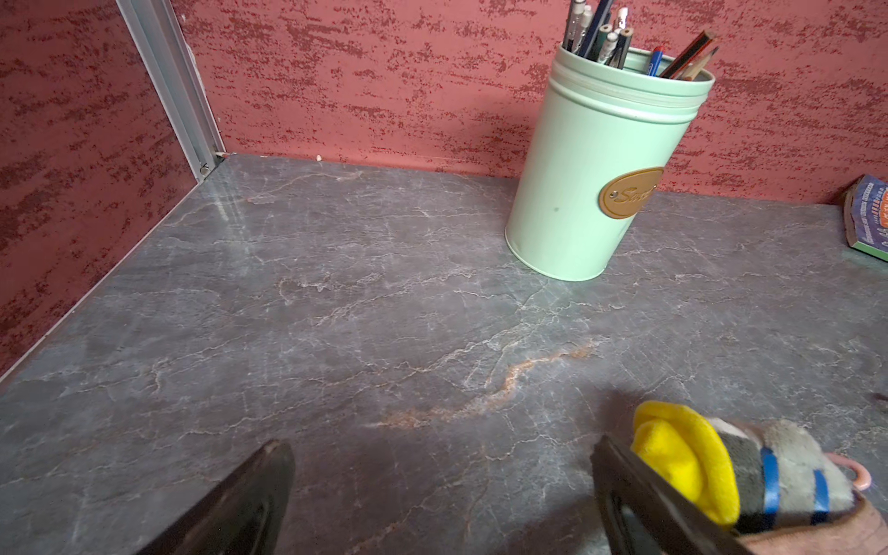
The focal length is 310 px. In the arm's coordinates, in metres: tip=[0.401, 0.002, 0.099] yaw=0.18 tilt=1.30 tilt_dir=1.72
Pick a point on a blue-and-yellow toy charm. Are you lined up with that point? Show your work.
Blue-and-yellow toy charm: pixel (720, 475)
Spot straight below the gripper: (421, 524)
Offset right in the image: about 0.131 m
Offset up in the image: about 0.011 m
Image right, in the arm's axes = (cos(yaw), sin(yaw)) = (cos(0.18), sin(0.18)) = (0.984, 0.179)
Image up, in the arm's axes = (-sin(yaw), cos(yaw)) = (-0.179, 0.984)
Move = offset right * image right + offset up * image up = 0.131 * (0.984, 0.179) + 0.011 * (-0.179, 0.984) = (0.127, 0.034) m
Target = tip + move = (0.401, 0.002) + (0.127, 0.034) = (0.528, 0.036) m
Length of the move = sqrt(0.127^2 + 0.034^2) = 0.131 m
Lined up (within 0.02 m)? 0.131 >= 0.02, so no
